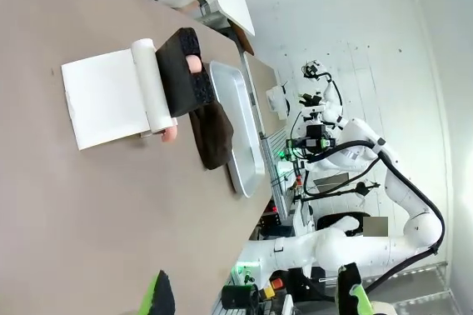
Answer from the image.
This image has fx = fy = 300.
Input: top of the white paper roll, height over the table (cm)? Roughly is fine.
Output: 9
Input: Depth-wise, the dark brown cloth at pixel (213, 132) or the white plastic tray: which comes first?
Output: dark brown cloth
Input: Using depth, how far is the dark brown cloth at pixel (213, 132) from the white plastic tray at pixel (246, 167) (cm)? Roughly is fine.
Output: 30
